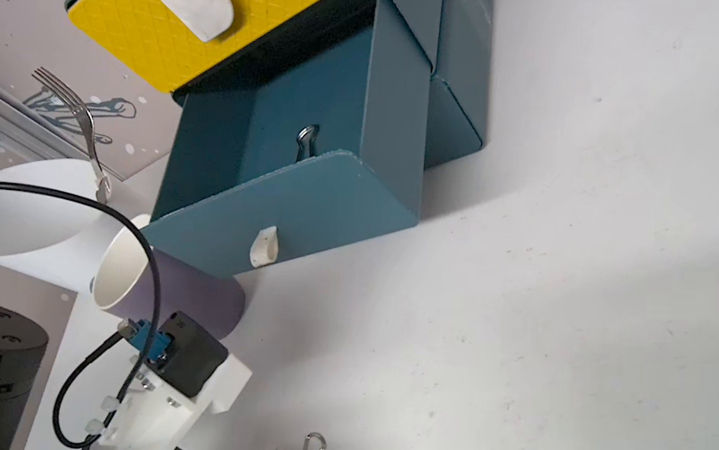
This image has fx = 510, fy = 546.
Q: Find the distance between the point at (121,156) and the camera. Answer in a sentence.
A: The point at (121,156) appears at a camera distance of 85.6 cm.
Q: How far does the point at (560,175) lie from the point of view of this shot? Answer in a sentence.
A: The depth of the point at (560,175) is 34.4 cm.
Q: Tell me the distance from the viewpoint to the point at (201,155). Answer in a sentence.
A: In this image, the depth of the point at (201,155) is roughly 40.7 cm.
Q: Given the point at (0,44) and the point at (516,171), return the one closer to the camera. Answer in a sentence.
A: Comparing the point at (0,44) with the point at (516,171), the nearer to the camera is the point at (516,171).
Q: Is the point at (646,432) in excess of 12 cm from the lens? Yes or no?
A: Yes.
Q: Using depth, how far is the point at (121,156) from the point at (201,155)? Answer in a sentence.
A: The Euclidean distance from the point at (121,156) to the point at (201,155) measures 51.5 cm.
